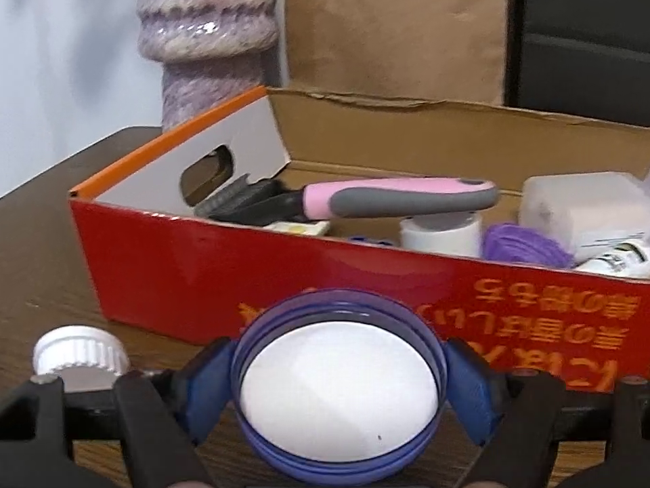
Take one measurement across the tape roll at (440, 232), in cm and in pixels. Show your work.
Real size ≈ 4.4 cm
Edges: (400, 235), (481, 235)
Size in the image = 481 − 400 = 81 px
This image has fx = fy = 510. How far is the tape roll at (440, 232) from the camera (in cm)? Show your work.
Distance from the camera = focal length × real size ÷ size in the image = 510 × 4.4 ÷ 81 = 27.7 cm
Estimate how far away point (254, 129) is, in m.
0.381
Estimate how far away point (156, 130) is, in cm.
55.4
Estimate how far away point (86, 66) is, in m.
0.591
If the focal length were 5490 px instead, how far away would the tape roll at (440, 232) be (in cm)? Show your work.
Distance from the camera = focal length × real size ÷ size in the image = 5490 × 4.4 ÷ 81 = 298.2 cm
